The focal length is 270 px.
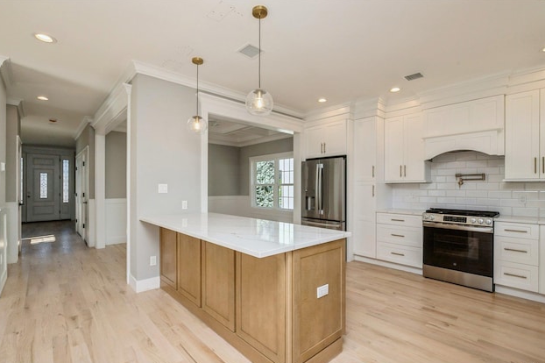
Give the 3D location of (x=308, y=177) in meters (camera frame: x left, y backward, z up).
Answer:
(-0.65, -4.86, 0.07)

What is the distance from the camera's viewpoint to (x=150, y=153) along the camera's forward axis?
3.25 metres

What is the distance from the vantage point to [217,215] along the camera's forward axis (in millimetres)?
3263

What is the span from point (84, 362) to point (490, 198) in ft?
15.6

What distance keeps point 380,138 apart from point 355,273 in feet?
7.12

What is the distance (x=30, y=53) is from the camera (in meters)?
2.87

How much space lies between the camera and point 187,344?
214 centimetres

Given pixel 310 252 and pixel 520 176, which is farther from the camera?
pixel 520 176

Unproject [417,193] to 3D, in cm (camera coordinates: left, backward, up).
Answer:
(-234, -436, -19)

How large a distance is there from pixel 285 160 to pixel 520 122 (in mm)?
4379

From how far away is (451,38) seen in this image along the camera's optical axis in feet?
8.35

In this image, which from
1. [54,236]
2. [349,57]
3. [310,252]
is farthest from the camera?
[54,236]

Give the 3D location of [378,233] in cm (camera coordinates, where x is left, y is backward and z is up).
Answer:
(-168, -428, -83)

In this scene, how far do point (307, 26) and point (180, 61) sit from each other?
4.96 feet

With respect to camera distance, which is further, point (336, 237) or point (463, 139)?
point (463, 139)

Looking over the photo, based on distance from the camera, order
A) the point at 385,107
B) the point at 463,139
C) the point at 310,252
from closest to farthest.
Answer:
the point at 310,252 < the point at 463,139 < the point at 385,107

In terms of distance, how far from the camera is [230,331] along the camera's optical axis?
2142mm

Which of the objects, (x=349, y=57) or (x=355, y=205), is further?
(x=355, y=205)

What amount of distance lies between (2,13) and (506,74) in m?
5.10

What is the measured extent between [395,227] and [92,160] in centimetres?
576

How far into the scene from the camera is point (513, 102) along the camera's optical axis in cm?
328

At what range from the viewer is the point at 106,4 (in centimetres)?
210

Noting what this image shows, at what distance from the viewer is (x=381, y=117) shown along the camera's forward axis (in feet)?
14.5
